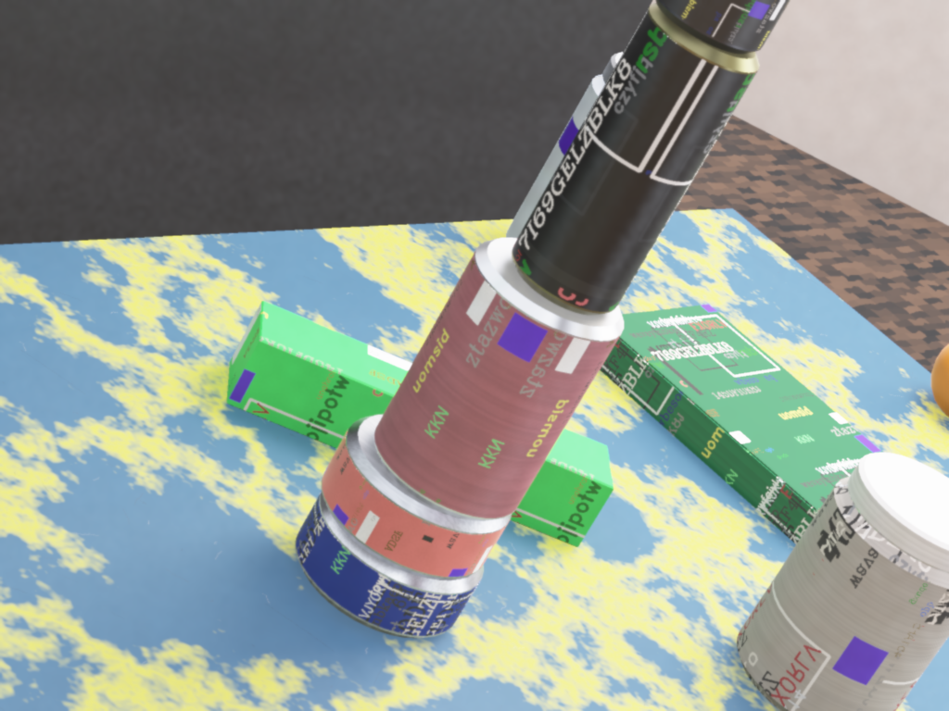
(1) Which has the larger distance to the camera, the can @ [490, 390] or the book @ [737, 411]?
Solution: The book.
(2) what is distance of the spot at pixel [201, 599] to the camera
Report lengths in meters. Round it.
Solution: About 1.2 m.
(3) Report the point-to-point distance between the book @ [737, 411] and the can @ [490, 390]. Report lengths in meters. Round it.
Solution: About 0.4 m.
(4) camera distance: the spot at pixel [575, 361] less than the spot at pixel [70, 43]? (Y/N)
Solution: Y.
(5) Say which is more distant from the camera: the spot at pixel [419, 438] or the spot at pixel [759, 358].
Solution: The spot at pixel [759, 358].
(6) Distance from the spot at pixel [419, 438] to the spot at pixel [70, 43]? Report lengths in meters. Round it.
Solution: About 0.5 m.
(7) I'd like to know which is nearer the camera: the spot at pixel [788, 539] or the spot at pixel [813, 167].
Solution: The spot at pixel [788, 539].
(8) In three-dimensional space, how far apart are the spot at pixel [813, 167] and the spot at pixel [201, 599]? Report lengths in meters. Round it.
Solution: About 3.8 m.
